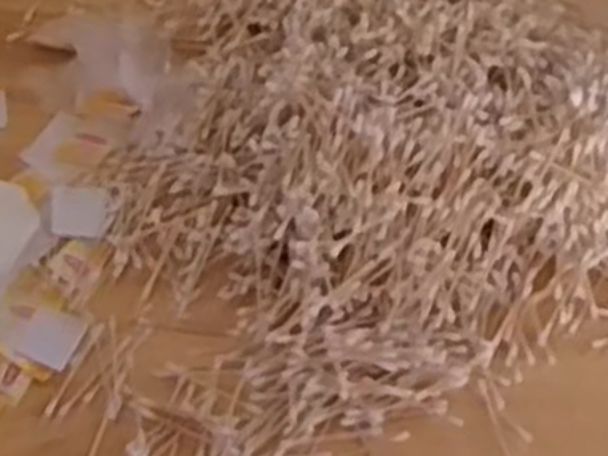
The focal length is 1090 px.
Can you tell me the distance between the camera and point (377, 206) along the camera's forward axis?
0.75m

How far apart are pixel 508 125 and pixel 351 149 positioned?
122 mm

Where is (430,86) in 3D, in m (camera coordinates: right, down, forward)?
(0.092, -0.104, 0.805)

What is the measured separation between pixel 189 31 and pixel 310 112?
0.19 metres

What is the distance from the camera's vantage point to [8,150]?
832mm

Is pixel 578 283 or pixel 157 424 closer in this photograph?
pixel 157 424

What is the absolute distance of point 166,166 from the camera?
830mm

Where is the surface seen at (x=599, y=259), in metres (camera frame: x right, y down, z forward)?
(0.211, 0.022, 0.799)

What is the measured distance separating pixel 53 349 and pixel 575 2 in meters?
0.58

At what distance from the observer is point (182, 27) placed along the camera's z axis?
923 mm

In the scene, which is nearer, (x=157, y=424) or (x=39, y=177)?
(x=157, y=424)

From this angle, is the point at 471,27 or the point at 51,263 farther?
the point at 471,27

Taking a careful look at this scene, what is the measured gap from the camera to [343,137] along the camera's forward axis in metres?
0.76

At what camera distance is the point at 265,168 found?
0.79 m

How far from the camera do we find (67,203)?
0.80 meters

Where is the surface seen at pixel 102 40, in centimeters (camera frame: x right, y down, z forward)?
(-16.8, -15.7, 90.0)

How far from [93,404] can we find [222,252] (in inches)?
5.73

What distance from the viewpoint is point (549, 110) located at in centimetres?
80.5

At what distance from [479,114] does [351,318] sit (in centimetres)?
17.2

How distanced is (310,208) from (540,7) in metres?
0.28

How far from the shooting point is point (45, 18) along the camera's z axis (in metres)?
0.92
